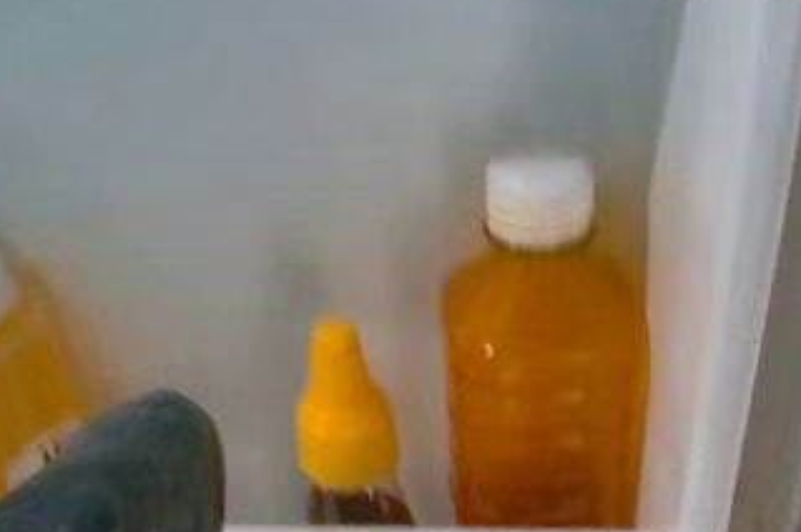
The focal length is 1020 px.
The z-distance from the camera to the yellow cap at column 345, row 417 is 30.7 cm.
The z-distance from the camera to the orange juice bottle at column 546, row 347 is 29.1 cm.
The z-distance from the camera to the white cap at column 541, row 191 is 27.4 cm.
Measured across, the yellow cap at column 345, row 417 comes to 2.7 cm.
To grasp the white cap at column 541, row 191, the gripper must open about 2.9 cm.
